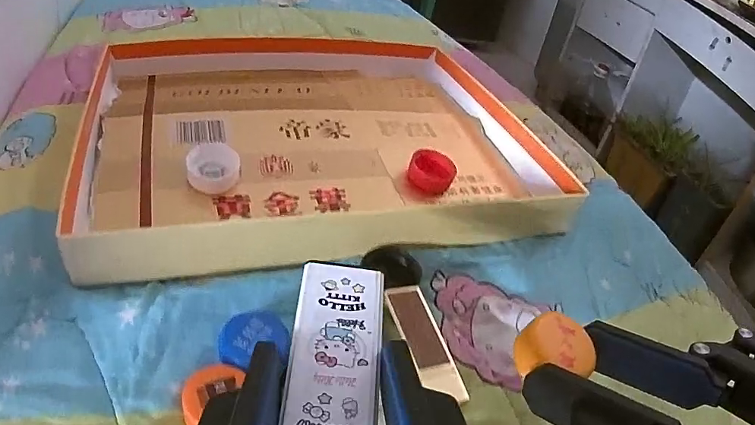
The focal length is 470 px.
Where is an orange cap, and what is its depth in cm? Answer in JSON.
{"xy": [551, 339], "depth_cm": 14.2}
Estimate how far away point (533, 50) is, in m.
2.14
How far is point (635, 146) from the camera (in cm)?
117.5
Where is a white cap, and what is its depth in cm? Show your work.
Position in the image: (214, 167)
Opposite edges: (186, 169), (240, 169)
Size in pixels = 240 - 186 = 54 px
Actual size ≈ 3.1 cm
Distance from the camera = focal length × actual size / size in pixels = 470 × 3.1 / 54 = 27.0 cm
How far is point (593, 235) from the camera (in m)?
0.29
